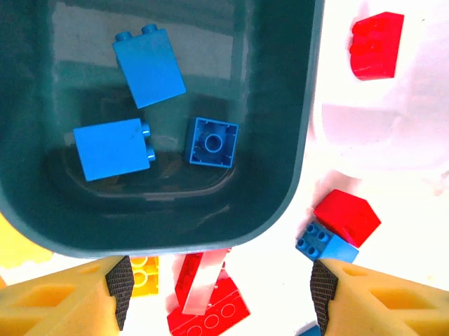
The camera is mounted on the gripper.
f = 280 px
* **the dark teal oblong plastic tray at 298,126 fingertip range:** 10.7 cm
